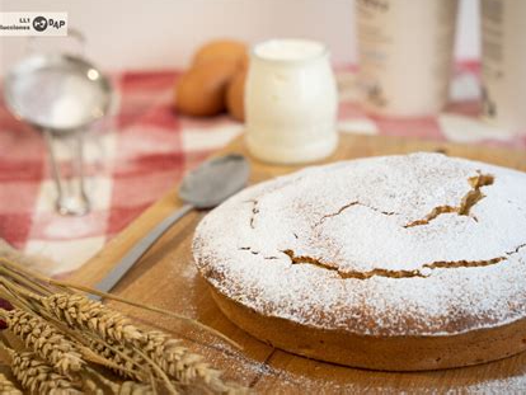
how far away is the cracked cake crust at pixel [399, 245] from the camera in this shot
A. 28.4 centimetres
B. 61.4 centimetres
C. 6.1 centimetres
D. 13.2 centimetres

B

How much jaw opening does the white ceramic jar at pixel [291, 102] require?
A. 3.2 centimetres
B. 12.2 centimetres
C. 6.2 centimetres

C

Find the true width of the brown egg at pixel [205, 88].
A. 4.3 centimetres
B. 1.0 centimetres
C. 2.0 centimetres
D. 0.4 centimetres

A

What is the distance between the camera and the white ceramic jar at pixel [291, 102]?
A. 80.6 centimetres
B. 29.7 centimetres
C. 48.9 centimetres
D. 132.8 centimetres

A

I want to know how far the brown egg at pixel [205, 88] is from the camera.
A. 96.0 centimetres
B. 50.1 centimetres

A

